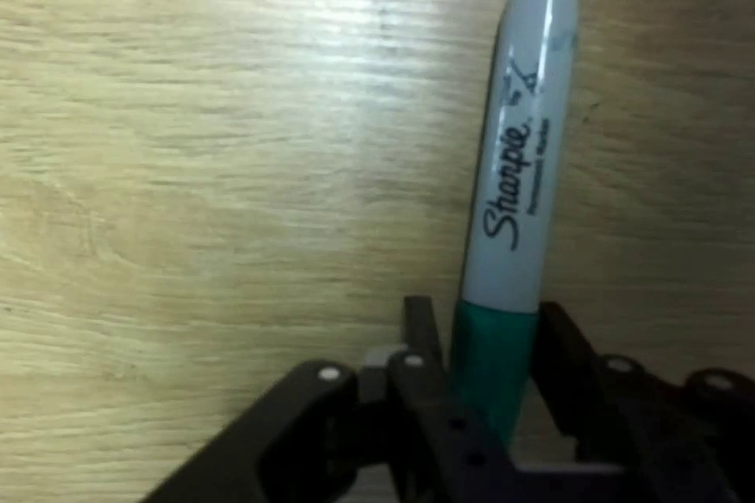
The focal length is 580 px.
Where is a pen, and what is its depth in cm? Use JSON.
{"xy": [537, 34], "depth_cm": 15.0}
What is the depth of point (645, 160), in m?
0.166
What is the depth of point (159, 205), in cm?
16.9
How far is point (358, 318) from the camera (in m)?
0.176
